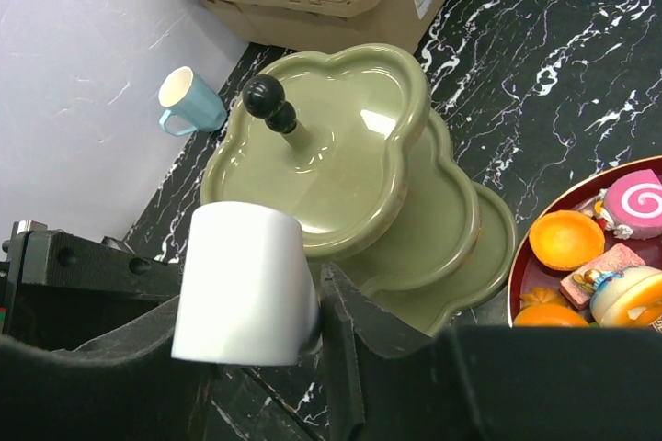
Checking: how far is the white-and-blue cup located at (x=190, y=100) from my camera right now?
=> About 27.4 inches.
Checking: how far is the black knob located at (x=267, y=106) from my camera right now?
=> About 10.5 inches.
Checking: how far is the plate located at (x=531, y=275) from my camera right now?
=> About 16.7 inches.
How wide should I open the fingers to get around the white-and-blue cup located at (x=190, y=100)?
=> About 4.2 inches.
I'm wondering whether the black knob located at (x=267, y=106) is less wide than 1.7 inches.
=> Yep.
